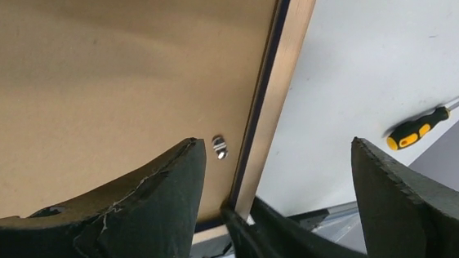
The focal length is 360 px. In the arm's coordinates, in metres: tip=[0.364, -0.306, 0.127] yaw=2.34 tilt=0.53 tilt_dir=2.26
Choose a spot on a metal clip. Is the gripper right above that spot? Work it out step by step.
Metal clip: at (218, 148)
Where the gripper would land: (209, 42)
Gap right in the image: about -0.012 m, after correcting for the viewing angle (in raw pixels, the point is right of the landing spot)
Gap up in the image: about -0.082 m
Image right, in the arm's axes = (cos(yaw), sin(yaw)) = (cos(2.34), sin(2.34)) = (-0.696, 0.718)
Image up, in the arm's axes = (-sin(yaw), cos(yaw)) = (-0.718, -0.696)
Move = gap right * image right + gap up * image up = -0.012 * (-0.696, 0.718) + (-0.082) * (-0.718, -0.696) = (0.067, 0.048) m
Target = tip + move = (0.364, -0.306) + (0.067, 0.048) = (0.431, -0.258) m
Length of the move = sqrt(0.067^2 + 0.048^2) = 0.082 m
Lined up (within 0.02 m)? 0.082 >= 0.02, so no
